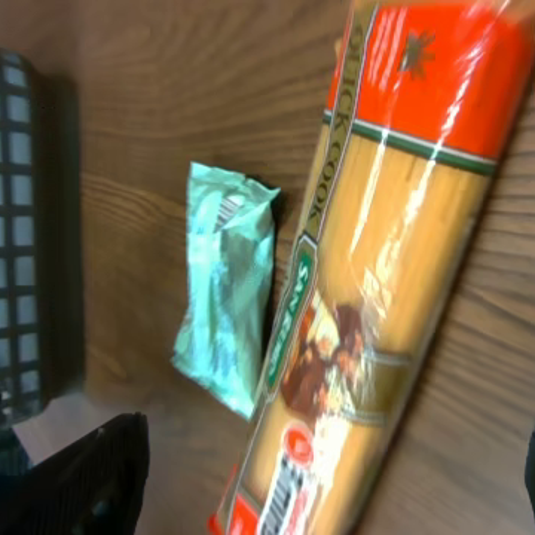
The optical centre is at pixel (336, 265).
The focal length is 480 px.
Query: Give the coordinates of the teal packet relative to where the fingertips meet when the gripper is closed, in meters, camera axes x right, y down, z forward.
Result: (-0.056, -0.044, 0.160)
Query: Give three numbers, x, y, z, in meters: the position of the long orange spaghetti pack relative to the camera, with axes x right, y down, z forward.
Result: (0.034, -0.068, 0.159)
